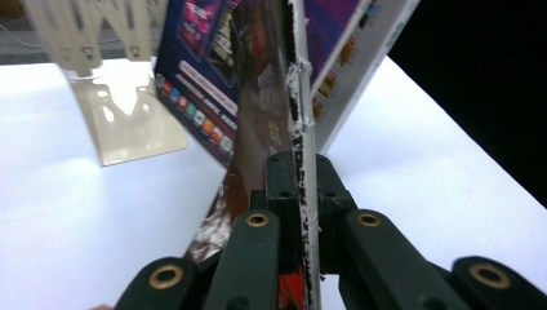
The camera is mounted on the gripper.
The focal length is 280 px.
Is the surface at column 142, row 70 or is the surface at column 208, row 116 the farther one from the camera?
(A) the surface at column 208, row 116 (B) the surface at column 142, row 70
=> B
Is the surface at column 158, row 227 or is the surface at column 109, row 128 the farther one from the camera?
(A) the surface at column 109, row 128 (B) the surface at column 158, row 227
=> A
Is the surface at column 358, row 160 or is the surface at column 205, row 187 the farther one from the camera?
(A) the surface at column 205, row 187 (B) the surface at column 358, row 160
=> B
How far does the surface at column 517, row 217 lie from the point of view of this shot?
(A) 57.0 centimeters (B) 20.3 centimeters (C) 34.0 centimeters (D) 95.3 centimeters
=> C
The surface at column 109, row 128 to the surface at column 142, row 70, how far?
(A) 16.9 centimeters (B) 10.5 centimeters
=> B
